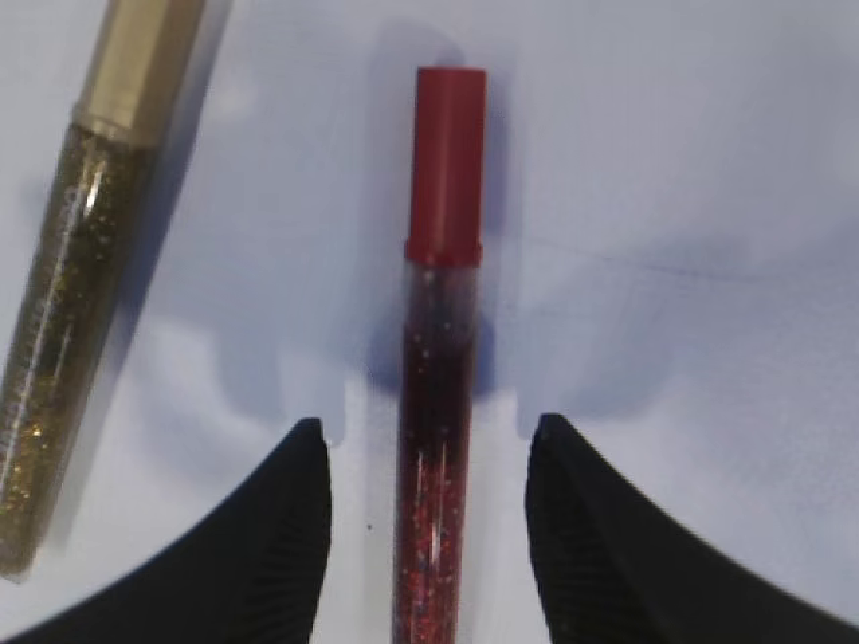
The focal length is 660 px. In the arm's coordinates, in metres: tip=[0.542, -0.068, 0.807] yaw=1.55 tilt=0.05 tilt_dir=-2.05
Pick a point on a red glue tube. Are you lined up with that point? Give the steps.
Red glue tube: at (436, 443)
Going straight down, the gripper lands at: (426, 430)
Offset right in the image ≈ 0.002 m
Offset up in the image ≈ -0.003 m
Image right, in the arm's axes = (cos(yaw), sin(yaw)) = (cos(1.55), sin(1.55)) = (0.021, 1.000)
Image up, in the arm's axes = (-sin(yaw), cos(yaw)) = (-1.000, 0.021)
Move = offset right * image right + offset up * image up = 0.002 * (0.021, 1.000) + (-0.003) * (-1.000, 0.021) = (0.003, 0.002) m
Target = tip + move = (0.542, -0.068) + (0.003, 0.002) = (0.545, -0.066) m
Length of the move = sqrt(0.003^2 + 0.002^2) = 0.004 m
Lined up (within 0.02 m)? 0.004 < 0.02, so yes
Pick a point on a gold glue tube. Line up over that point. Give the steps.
Gold glue tube: at (74, 322)
Going straight down, the gripper lands at: (426, 430)
Offset right in the image ≈ -0.062 m
Offset up in the image ≈ 0.021 m
Image right, in the arm's axes = (cos(yaw), sin(yaw)) = (cos(1.55), sin(1.55)) = (0.021, 1.000)
Image up, in the arm's axes = (-sin(yaw), cos(yaw)) = (-1.000, 0.021)
Move = offset right * image right + offset up * image up = -0.062 * (0.021, 1.000) + 0.021 * (-1.000, 0.021) = (-0.022, -0.062) m
Target = tip + move = (0.542, -0.068) + (-0.022, -0.062) = (0.520, -0.130) m
Length of the move = sqrt((-0.022)^2 + (-0.062)^2) = 0.066 m
Lined up before moving (within 0.02 m)? 0.066 >= 0.02, so no
